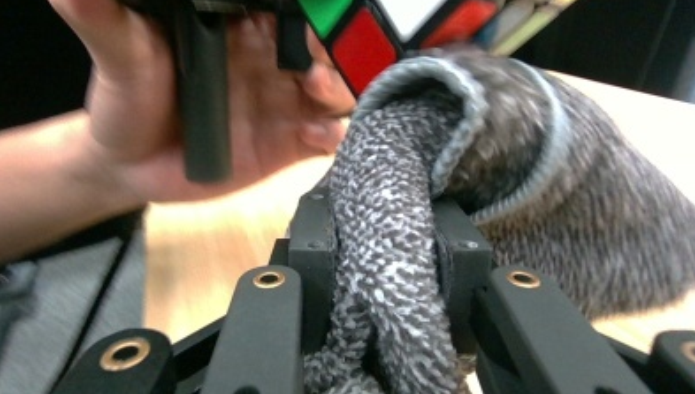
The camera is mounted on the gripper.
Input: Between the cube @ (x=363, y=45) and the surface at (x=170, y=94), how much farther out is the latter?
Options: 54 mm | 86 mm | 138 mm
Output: 86 mm
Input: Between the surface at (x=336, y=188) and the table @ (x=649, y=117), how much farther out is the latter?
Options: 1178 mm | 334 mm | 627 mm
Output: 334 mm
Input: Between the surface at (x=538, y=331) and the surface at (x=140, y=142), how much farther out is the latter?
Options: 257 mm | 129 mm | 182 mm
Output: 129 mm
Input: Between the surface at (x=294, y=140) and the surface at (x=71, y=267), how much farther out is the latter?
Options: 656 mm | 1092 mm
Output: 1092 mm
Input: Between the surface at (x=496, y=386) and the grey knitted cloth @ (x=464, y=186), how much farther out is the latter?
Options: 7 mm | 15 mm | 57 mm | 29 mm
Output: 29 mm
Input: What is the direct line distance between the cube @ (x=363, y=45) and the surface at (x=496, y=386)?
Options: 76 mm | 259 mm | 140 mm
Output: 76 mm
